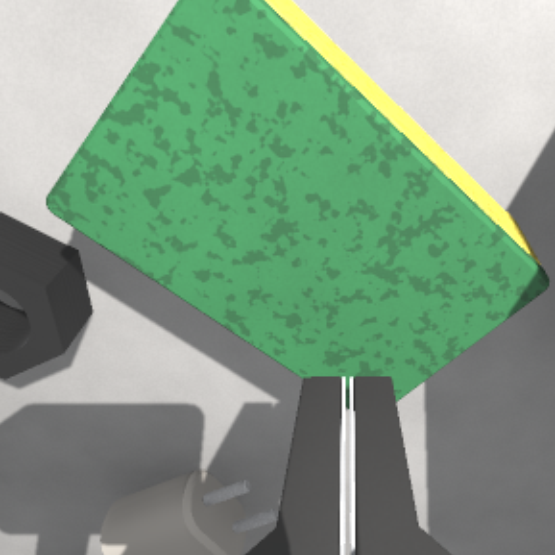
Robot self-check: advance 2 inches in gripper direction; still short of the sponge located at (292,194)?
no
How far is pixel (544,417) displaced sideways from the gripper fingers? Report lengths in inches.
Something like 2.8 inches right.
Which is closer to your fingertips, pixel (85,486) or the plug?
the plug
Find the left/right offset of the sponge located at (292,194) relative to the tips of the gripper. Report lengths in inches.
For the sponge located at (292,194): 0.4 inches left.
